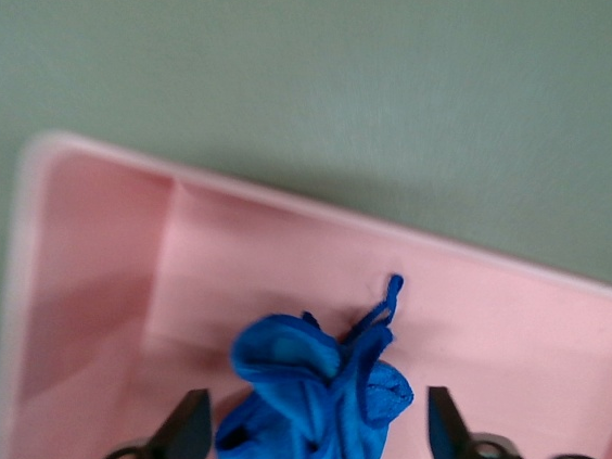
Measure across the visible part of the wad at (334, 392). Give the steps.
Physical size ≈ 9.7 cm
Opposite edges: (244, 400), (409, 386)
Size in the image = √((409 - 244)² + (400 - 386)²) = 166 px
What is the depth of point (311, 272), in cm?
24.2
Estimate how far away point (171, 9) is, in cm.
21.3
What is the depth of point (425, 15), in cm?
21.5
